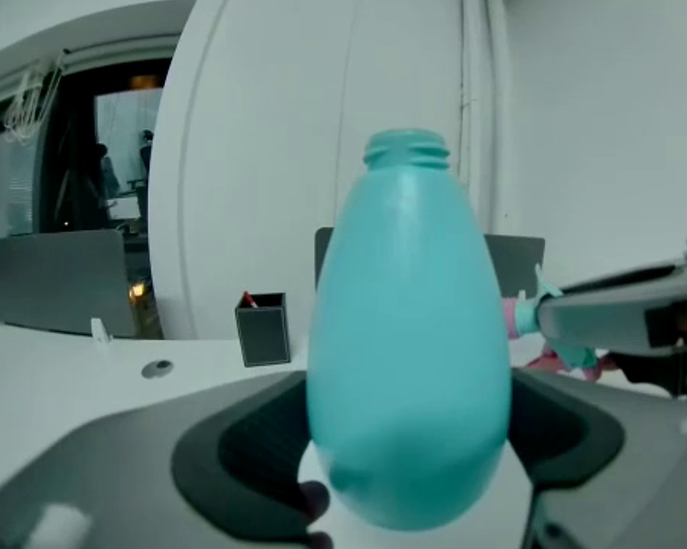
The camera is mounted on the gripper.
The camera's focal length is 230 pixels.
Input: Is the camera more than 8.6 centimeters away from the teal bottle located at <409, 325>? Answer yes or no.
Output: No.
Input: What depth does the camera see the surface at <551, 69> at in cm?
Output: Approximately 47.1 centimeters.
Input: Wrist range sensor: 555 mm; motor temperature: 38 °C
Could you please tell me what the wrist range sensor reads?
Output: The wrist range sensor reads 555 mm.
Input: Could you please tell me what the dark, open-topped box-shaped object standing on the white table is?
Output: It looks like a pen holder with something red-tipped sticking out of it.
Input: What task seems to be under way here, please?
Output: The gripper seems to be picking up or holding a teal bottle without a cap.
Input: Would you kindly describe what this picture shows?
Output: A gripper holds a capless teal bottle in front of a white table, with a dark pen holder, grey panels, a white wall and part of another device in the background.
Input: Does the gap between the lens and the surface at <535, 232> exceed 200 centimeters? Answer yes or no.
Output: No.
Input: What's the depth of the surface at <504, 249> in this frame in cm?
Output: Approximately 57.7 centimeters.
